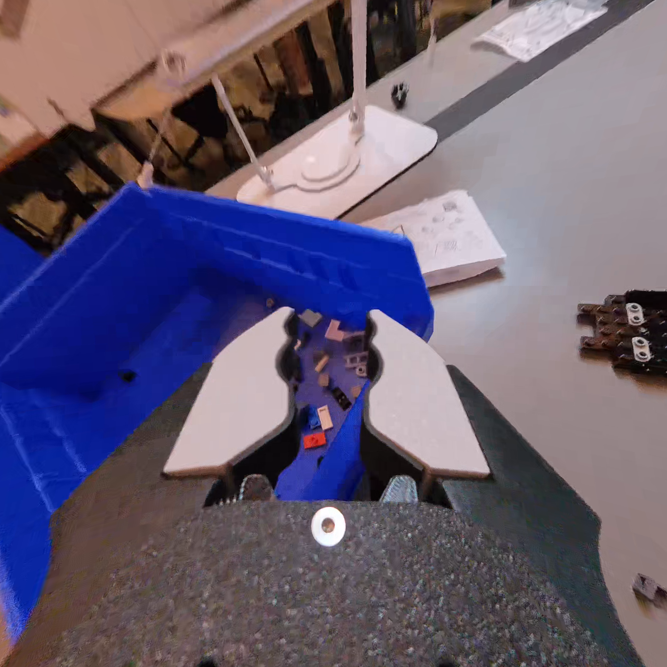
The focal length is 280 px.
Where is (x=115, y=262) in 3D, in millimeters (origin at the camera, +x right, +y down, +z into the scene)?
(-209, -68, 268)

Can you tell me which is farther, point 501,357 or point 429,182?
point 429,182

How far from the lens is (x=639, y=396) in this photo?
0.524 ft

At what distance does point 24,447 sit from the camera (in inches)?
7.07

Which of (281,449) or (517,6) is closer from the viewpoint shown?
(281,449)

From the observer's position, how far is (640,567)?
5.19 inches

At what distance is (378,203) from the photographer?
298 millimetres

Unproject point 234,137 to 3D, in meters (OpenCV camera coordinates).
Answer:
(-0.656, -1.300, 1.851)

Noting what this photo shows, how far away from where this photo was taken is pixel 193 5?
171mm

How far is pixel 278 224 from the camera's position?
177mm

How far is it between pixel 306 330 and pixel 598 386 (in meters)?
0.202

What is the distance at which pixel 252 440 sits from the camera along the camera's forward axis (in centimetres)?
6.7

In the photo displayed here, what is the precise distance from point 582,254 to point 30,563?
1.196 feet

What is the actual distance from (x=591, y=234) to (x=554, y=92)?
0.643 feet

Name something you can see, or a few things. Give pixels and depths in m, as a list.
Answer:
- blue bin [216, 252]: 0.275 m
- white booklet [444, 238]: 0.240 m

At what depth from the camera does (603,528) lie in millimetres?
141

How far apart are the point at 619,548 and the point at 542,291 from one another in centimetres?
15.1
